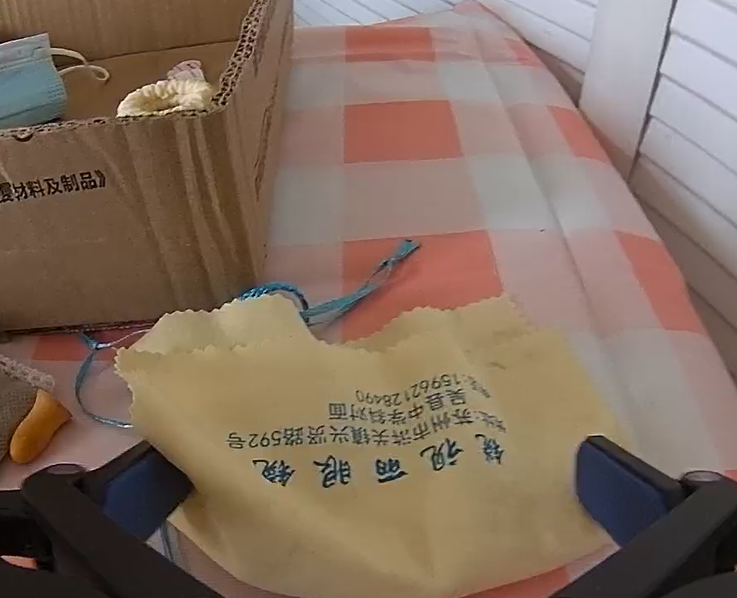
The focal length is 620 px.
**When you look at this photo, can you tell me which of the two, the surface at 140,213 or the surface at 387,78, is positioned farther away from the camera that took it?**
the surface at 387,78

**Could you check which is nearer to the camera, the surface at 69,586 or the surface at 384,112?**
the surface at 69,586

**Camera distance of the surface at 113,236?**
6.6 inches

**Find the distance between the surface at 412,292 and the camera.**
8.2 inches

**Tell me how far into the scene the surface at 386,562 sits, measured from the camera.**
4.9 inches

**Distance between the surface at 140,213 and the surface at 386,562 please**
4.4 inches

